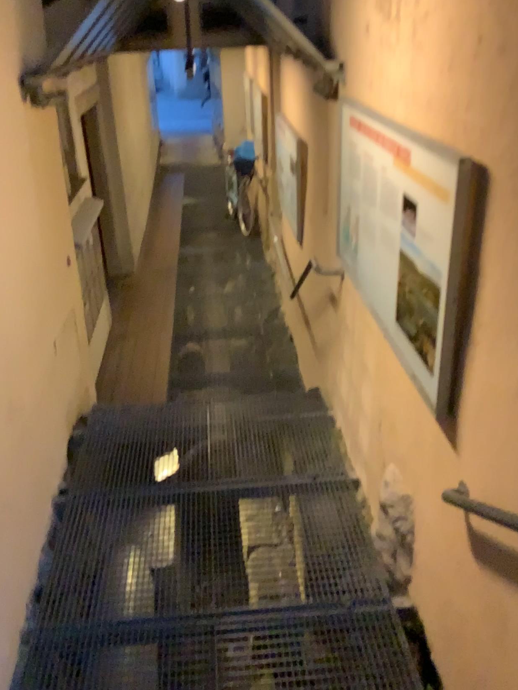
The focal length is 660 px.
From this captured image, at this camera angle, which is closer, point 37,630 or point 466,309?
point 466,309

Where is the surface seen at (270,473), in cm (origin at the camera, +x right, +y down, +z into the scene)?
(7, 75, 388)

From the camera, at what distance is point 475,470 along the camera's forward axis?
6.83 feet

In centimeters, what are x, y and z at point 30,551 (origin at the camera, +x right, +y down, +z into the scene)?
(-112, 102, 325)

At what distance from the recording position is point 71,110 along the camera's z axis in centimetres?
444

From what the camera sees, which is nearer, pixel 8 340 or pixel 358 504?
pixel 8 340

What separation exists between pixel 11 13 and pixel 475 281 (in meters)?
2.79

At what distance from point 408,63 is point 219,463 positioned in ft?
8.08

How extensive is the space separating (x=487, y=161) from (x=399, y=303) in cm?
96

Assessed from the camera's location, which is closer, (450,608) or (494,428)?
(494,428)

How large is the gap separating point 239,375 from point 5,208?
227 cm

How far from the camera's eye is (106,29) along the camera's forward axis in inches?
154

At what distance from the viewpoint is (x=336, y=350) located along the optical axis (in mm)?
4257

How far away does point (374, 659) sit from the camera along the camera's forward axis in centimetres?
273

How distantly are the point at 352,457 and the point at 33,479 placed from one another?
180 centimetres

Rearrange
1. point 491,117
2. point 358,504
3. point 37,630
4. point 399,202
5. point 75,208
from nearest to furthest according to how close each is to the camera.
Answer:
point 491,117, point 399,202, point 37,630, point 358,504, point 75,208

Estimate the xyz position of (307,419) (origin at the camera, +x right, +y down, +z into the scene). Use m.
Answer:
(0.32, 0.49, 4.34)

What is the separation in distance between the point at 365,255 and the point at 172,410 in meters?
1.93

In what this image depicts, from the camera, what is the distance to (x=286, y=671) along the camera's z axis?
8.84 feet

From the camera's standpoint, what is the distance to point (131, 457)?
406cm

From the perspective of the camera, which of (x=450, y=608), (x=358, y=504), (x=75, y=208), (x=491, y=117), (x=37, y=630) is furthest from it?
(x=75, y=208)

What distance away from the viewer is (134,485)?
3.82 metres

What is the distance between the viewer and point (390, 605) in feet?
9.77
